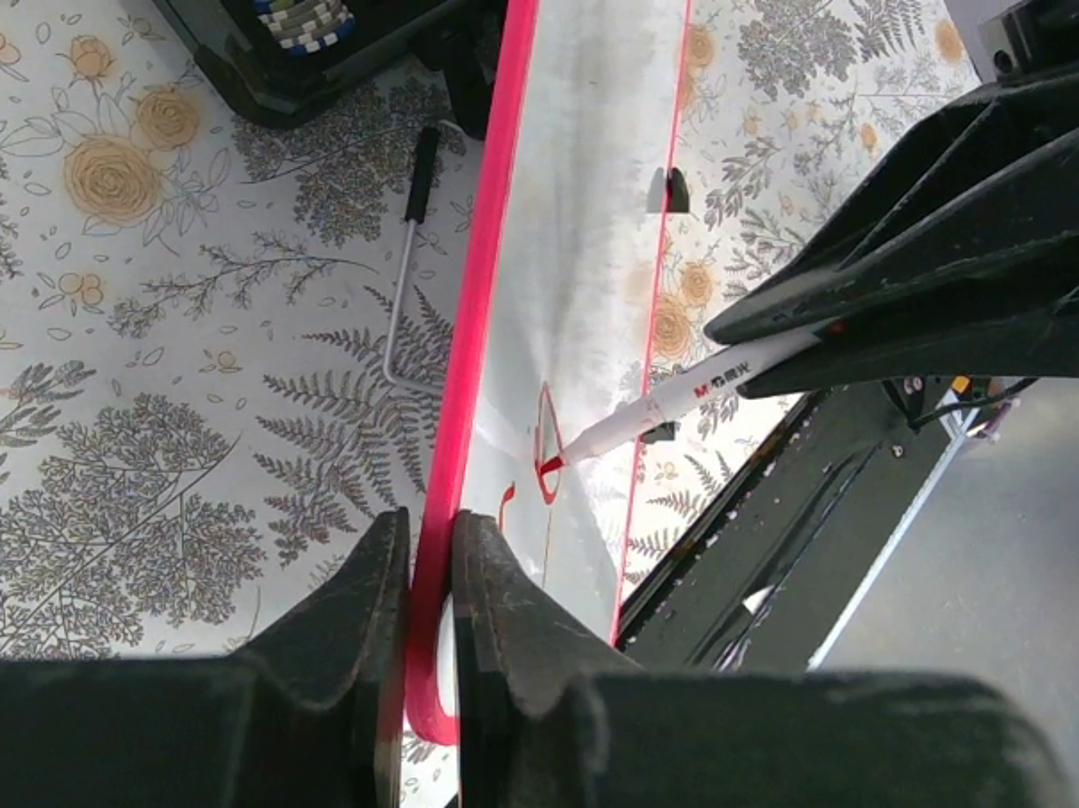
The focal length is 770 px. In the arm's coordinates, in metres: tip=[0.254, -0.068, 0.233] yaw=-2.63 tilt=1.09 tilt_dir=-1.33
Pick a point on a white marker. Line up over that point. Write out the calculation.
White marker: at (712, 379)
Going straight down, the gripper lands at: (221, 544)
Offset right in the picture ≈ 0.079 m
Offset up in the picture ≈ 0.041 m
Picture right, in the arm's axes = (cos(yaw), sin(yaw)) = (cos(-2.63), sin(-2.63)) = (-0.872, -0.490)
Picture up, in the arm's axes = (-sin(yaw), cos(yaw)) = (0.490, -0.872)
Move = offset right × picture right + offset up × picture up = 0.079 × (-0.872, -0.490) + 0.041 × (0.490, -0.872) = (-0.049, -0.074) m
Target = tip + move = (0.254, -0.068) + (-0.049, -0.074) = (0.205, -0.142) m
Distance to move = √((-0.049)² + (-0.074)²) = 0.089 m
Lined up before moving (within 0.02 m)? 0.089 ≥ 0.02, so no
